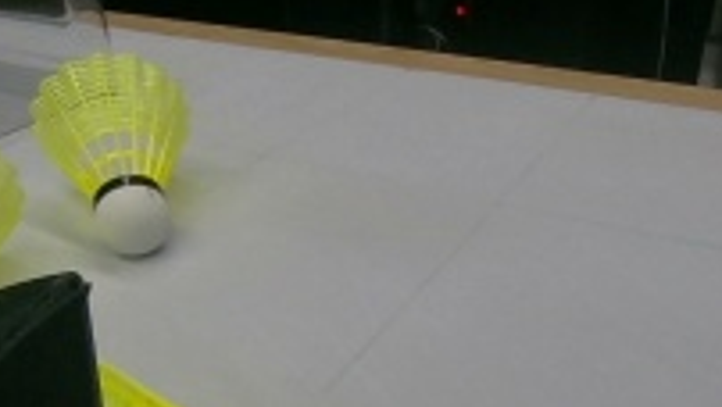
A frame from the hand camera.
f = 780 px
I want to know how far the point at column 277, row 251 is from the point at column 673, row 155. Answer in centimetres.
19.6 cm
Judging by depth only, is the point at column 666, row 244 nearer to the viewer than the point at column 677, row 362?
no
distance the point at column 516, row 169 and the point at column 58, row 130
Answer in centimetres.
19.3 cm
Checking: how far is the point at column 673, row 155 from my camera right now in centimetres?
36.4 cm
